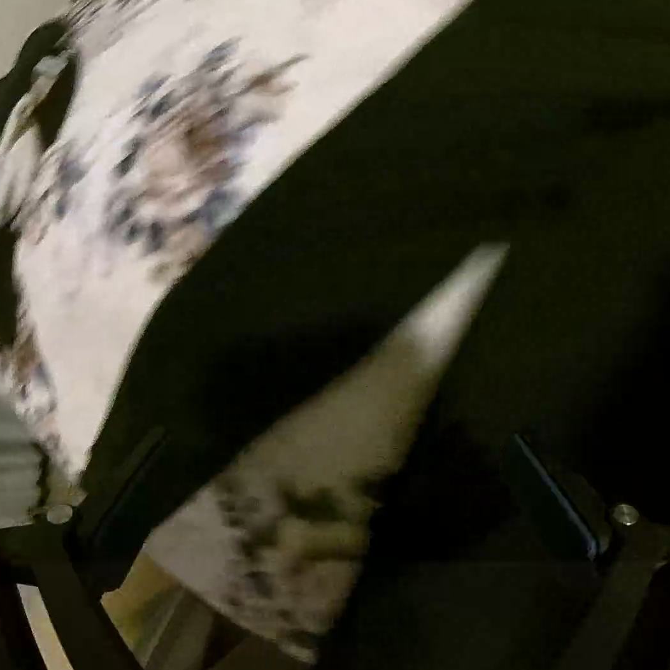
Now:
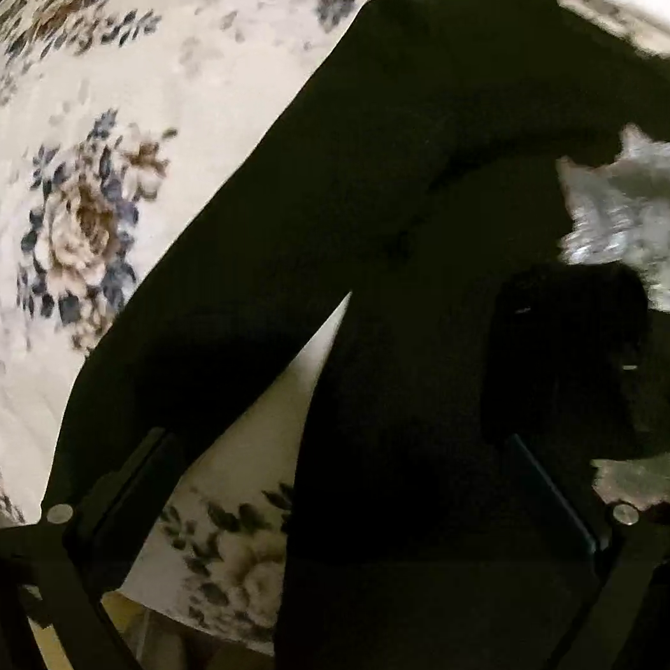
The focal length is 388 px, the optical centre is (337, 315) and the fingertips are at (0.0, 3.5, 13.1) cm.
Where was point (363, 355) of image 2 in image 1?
[486, 329]
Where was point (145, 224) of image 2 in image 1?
[257, 148]
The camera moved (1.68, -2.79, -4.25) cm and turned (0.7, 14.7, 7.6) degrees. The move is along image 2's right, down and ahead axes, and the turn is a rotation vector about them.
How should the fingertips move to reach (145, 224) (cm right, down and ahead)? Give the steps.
In image 1: (257, 148)
Lens distortion: large, but it mostly cancels out here
Corrected for the turn = (257, 148) rotated by (-0.7, -14.7, -7.6) degrees = (122, 157)
Shift in y = 157 - 224 = -67 px
Pixels from centre = 157 - 315 = -158 px
Depth = (focal length * move down - pixels from centre * move ahead) / shift = (388 * (-2.79) - (-158) * (-4.25)) / (-67) = (-1082.52 - 671.5) / (-67) = -1754.02 / (-67) = 26.2 cm
Right of the camera ≈ -14.6 cm
Down from the camera ≈ -6.9 cm
From the fingertips = (right, down, depth) - fingertips = (-14.6, -6.9, 26.2) - (0.0, 3.5, 13.1) = (-14.6, -10.4, 13.1) cm
Is that point where the fingertips would close? no
